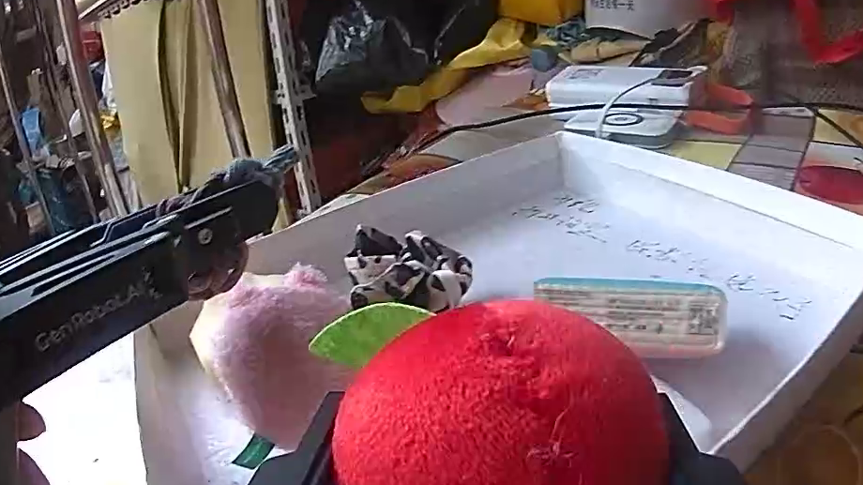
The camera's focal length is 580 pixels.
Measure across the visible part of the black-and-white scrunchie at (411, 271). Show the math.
Actual size ≈ 6.0 cm
Edges: (345, 267), (473, 273)
Size in pixels = √((473 - 345)² + (273 - 267)²) = 128 px
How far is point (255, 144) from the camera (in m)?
1.054
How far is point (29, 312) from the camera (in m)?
0.098
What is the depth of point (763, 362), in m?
0.223
